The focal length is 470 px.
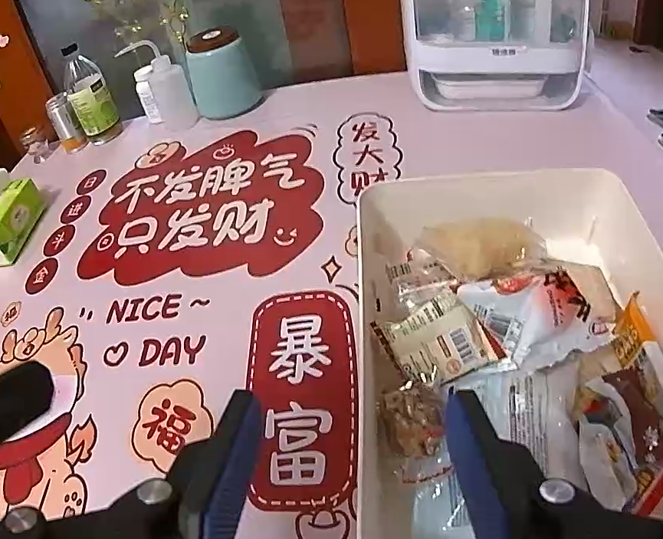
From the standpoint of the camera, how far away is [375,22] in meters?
0.715

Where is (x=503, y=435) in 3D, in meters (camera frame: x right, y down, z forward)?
(0.109, 0.106, 0.272)

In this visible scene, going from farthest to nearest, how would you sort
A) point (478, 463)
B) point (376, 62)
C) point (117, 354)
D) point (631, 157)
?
point (376, 62)
point (631, 157)
point (117, 354)
point (478, 463)

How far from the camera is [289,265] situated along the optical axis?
0.485 m

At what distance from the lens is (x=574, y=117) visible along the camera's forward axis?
59.5 cm

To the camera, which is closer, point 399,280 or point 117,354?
point 399,280

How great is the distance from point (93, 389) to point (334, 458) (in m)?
0.254

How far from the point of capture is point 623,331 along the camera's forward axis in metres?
0.320

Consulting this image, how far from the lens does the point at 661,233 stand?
0.424 meters

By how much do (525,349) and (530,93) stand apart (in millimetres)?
478

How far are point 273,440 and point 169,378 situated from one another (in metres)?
0.124

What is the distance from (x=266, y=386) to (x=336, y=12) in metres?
0.636

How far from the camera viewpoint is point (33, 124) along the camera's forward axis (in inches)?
32.84

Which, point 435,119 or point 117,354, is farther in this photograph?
point 435,119

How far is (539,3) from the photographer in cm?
49.3

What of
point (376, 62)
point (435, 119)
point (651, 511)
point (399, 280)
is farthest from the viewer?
point (376, 62)

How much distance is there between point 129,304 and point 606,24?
3.385 m

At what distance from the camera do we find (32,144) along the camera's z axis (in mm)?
772

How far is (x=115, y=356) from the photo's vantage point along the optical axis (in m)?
0.440

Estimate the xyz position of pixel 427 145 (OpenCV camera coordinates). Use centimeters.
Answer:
(12.5, -16.4, 59.4)

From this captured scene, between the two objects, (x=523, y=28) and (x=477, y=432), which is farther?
(x=523, y=28)

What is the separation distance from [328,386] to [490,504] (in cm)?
30.7

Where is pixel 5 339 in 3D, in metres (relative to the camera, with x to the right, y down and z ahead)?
(-0.412, 0.085, 0.484)
